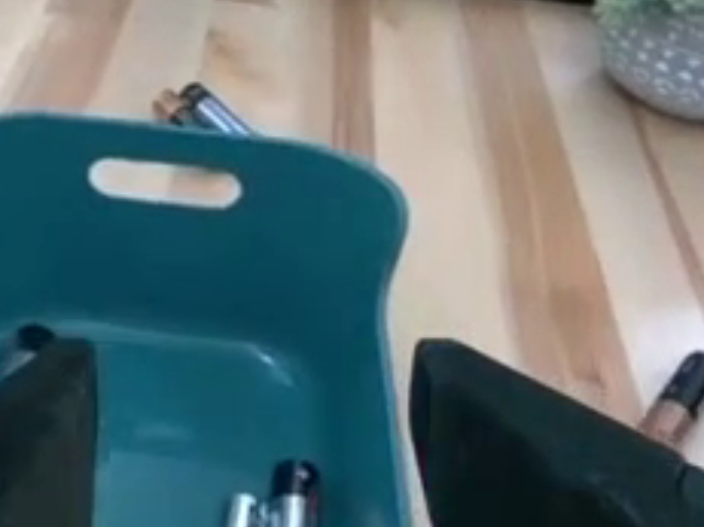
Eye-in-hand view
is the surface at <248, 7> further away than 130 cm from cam no
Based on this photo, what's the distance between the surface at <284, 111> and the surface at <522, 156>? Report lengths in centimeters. The distance is about 11.1 cm.
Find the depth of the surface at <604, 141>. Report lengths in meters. Close to 0.500 m.
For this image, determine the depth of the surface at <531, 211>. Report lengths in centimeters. That's 44.4 cm.
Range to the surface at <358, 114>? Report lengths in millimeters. That's 477 mm.
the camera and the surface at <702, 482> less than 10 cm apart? yes
